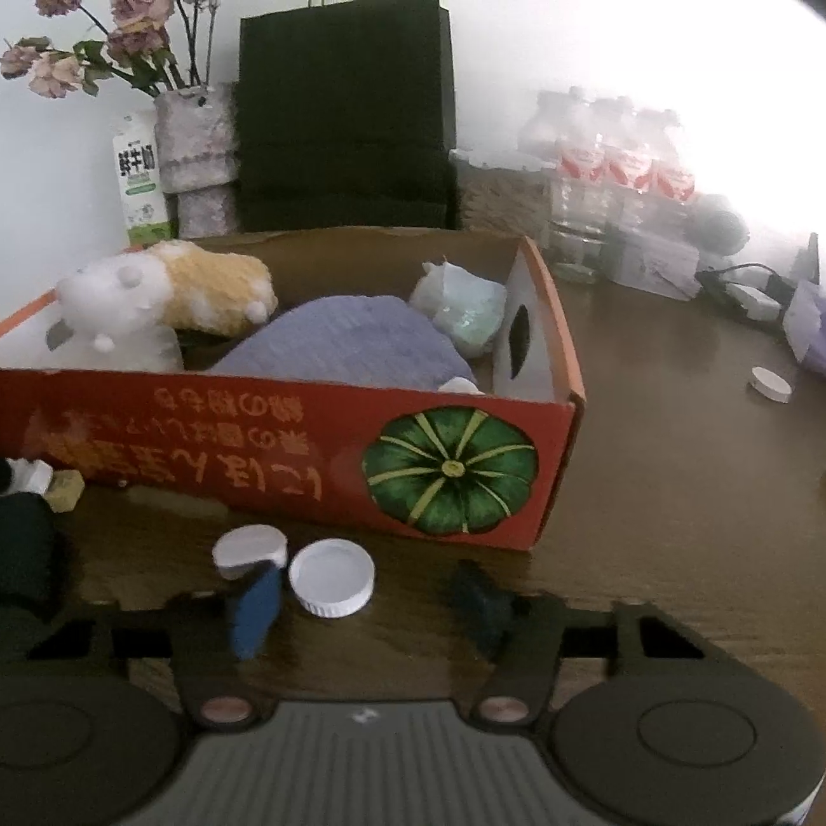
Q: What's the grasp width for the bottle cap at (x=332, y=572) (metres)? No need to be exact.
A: About 0.03 m, judging by the image.
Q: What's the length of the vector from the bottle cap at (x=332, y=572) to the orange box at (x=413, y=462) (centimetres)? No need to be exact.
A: My estimate is 5 cm.
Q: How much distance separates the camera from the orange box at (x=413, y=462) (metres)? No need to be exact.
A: 0.16 m.
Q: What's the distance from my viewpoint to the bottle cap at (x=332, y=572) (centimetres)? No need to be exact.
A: About 17 cm from the camera.
